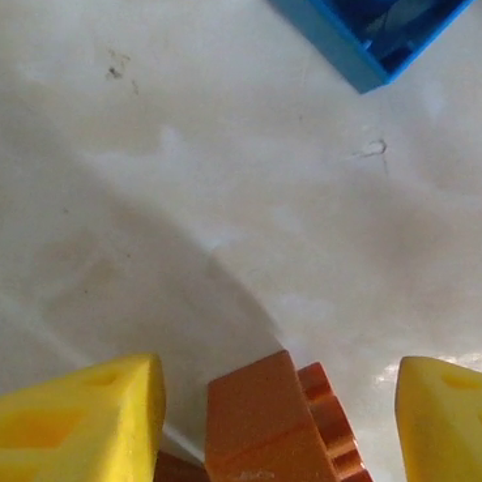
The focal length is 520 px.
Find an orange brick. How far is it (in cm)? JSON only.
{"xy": [280, 438], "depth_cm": 8.2}
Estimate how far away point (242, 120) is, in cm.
11.0
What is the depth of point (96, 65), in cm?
10.6
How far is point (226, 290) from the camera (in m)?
0.112
